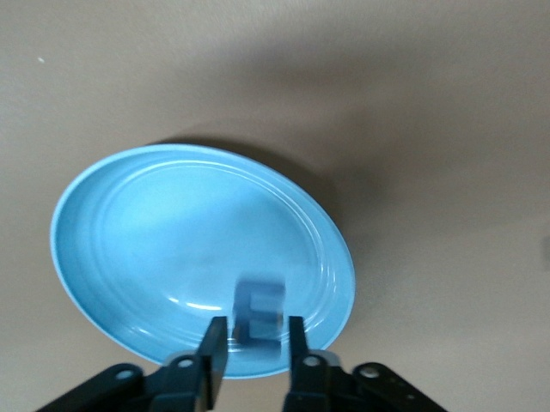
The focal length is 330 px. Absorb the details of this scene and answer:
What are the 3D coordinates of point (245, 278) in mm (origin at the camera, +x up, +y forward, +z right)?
(-49, 236, -23)

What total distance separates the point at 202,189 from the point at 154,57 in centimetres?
7.6

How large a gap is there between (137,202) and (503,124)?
217mm

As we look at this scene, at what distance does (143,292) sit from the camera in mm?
252

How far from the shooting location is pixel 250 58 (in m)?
0.170

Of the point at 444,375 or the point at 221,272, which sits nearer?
the point at 221,272

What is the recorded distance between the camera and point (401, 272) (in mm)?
230

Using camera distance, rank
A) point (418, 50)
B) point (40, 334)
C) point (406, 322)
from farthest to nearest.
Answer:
1. point (40, 334)
2. point (406, 322)
3. point (418, 50)

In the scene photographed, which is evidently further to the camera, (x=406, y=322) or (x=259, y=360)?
(x=406, y=322)

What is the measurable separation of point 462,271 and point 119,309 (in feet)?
0.824

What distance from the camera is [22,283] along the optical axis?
0.882 feet

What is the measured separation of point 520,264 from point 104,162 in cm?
26.7

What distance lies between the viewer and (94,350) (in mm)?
306

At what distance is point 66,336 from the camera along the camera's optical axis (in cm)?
29.9

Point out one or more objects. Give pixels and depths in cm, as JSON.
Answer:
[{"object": "blue plate", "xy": [130, 233], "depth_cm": 22.6}]

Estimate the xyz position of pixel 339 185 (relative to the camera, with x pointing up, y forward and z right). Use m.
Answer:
(0.015, 0.201, 0.037)

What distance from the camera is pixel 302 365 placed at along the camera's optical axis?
0.115 metres

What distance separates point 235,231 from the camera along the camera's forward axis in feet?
0.713
